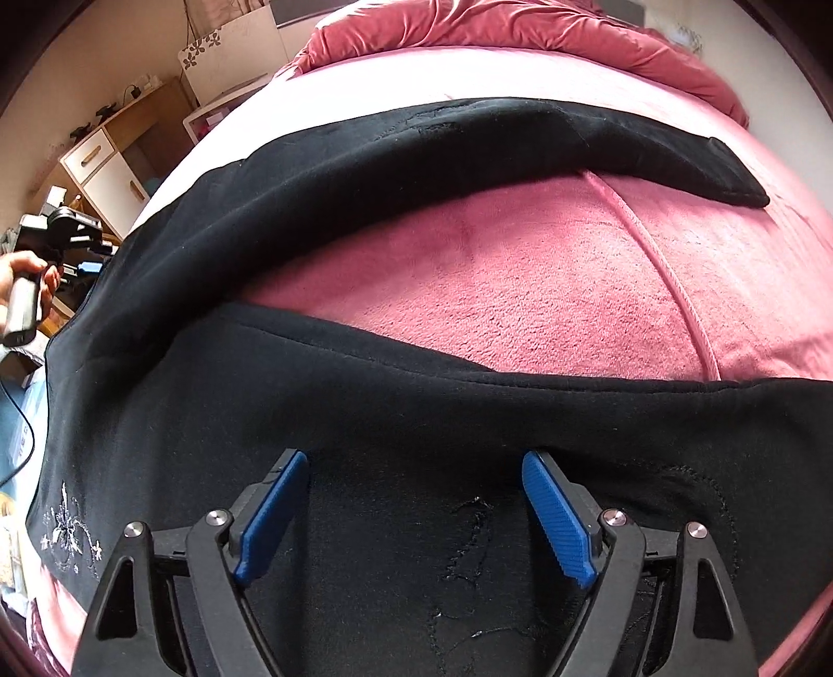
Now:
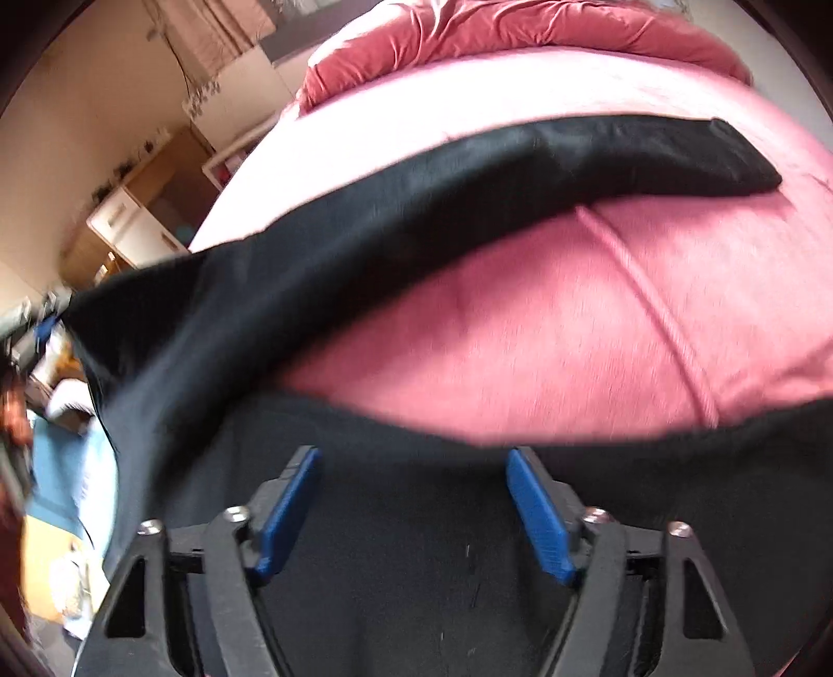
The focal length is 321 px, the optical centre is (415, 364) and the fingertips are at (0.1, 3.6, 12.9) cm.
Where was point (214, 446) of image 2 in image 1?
[167, 364]
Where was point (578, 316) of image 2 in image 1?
[590, 260]
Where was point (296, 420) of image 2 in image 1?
[267, 335]
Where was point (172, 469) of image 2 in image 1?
[110, 396]
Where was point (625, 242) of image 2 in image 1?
[631, 208]
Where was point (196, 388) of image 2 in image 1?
[150, 302]
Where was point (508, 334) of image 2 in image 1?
[518, 266]
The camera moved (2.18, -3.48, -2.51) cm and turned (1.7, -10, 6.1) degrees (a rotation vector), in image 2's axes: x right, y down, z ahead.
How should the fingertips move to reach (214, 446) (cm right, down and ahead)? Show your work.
Match in image 1: (167, 364)
Lens distortion: too large to triangulate
Depth by eye ≈ 18.5 cm
Right of the camera ≈ -13.9 cm
Down from the camera ≈ 5.7 cm
Offset = (right, down, depth) − fingertips = (-13.9, 5.7, 18.5) − (0.1, 3.6, 12.9) = (-14.0, 2.1, 5.6) cm
Between the fingers? no
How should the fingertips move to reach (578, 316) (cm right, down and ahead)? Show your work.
Match in image 1: (590, 260)
Lens distortion: too large to triangulate
Depth by eye ≈ 14.8 cm
Right of the camera ≈ 8.4 cm
Down from the camera ≈ -2.4 cm
Offset = (right, down, depth) − fingertips = (8.4, -2.4, 14.8) − (0.1, 3.6, 12.9) = (8.3, -6.0, 1.9) cm
Between the fingers? no
